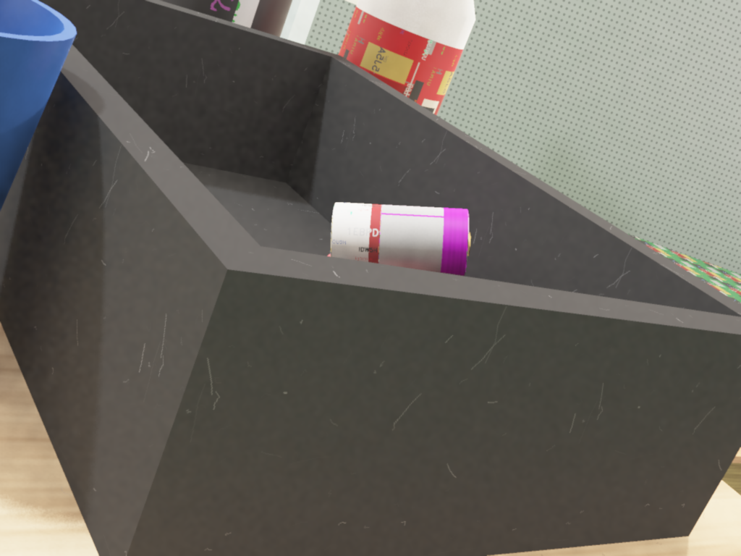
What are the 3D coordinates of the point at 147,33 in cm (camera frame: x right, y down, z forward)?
(-10.3, -11.3, 44.0)

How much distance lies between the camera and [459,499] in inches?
9.48

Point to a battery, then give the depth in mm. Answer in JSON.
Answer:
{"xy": [402, 236], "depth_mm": 345}

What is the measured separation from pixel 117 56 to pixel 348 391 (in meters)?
0.290

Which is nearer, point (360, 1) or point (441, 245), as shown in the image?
point (441, 245)

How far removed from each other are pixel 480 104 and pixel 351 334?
3.809 m

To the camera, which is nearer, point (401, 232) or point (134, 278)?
point (134, 278)

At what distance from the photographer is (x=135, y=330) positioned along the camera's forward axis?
20.1 cm

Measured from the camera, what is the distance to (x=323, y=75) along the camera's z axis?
0.497m

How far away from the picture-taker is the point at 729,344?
0.271m

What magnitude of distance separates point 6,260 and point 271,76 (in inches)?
9.18

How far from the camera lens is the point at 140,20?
436mm

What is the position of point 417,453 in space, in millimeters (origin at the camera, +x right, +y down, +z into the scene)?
(11, 41, 224)

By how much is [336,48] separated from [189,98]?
3.407m

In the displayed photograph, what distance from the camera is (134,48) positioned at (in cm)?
44.0

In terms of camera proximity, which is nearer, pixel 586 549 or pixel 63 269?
pixel 63 269

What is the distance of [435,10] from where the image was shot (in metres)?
0.493

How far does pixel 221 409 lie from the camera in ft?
0.613
